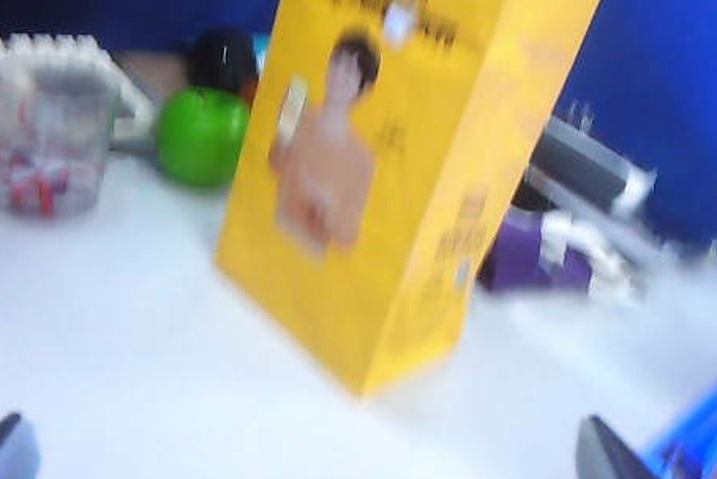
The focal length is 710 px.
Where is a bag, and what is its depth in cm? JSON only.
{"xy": [406, 106], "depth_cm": 37.4}
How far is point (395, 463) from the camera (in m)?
0.373
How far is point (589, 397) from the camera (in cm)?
47.3
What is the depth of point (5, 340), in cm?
37.6
